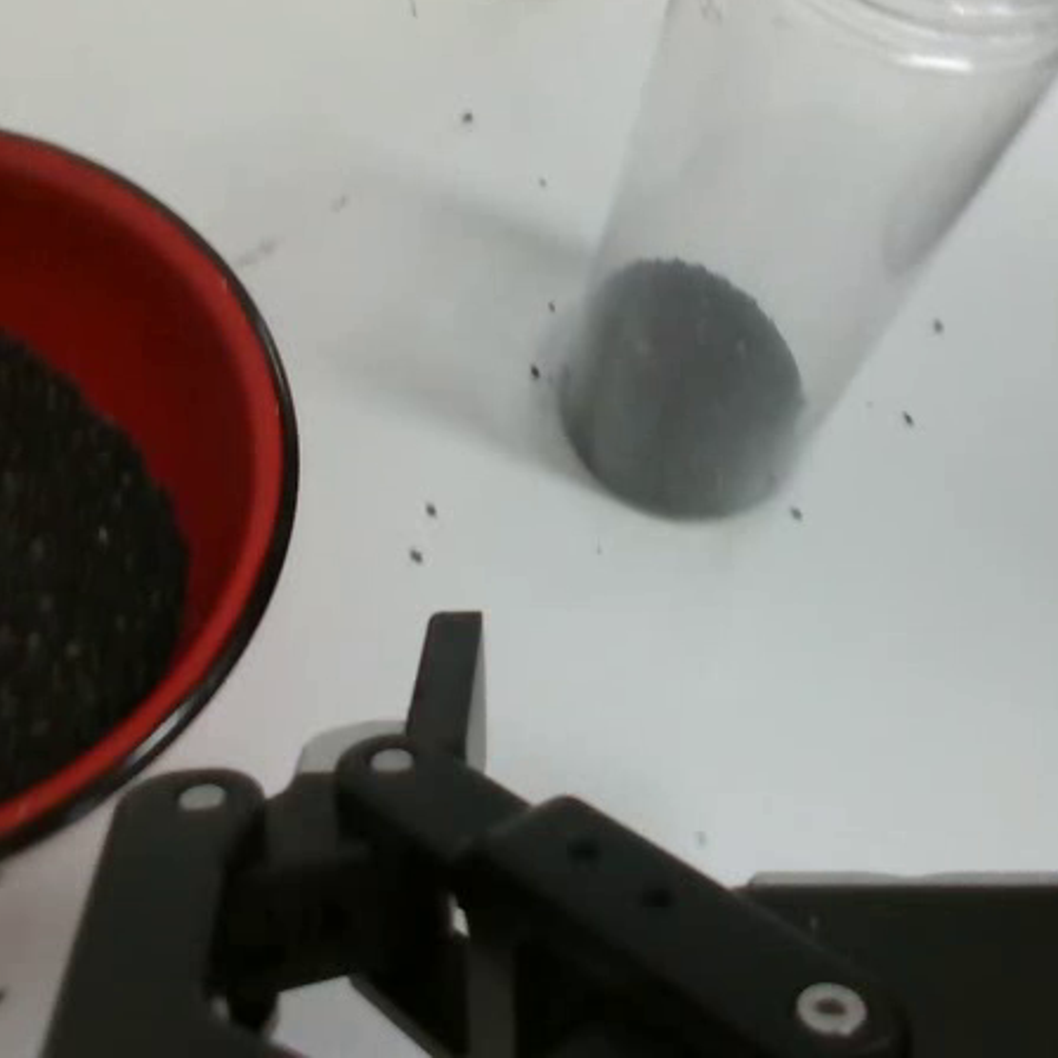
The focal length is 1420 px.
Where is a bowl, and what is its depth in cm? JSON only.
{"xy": [251, 407], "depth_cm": 28.0}
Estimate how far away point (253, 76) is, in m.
0.388
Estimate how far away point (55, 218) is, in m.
0.301
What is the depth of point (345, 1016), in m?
0.289
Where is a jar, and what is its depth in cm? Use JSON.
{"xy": [801, 183], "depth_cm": 23.7}
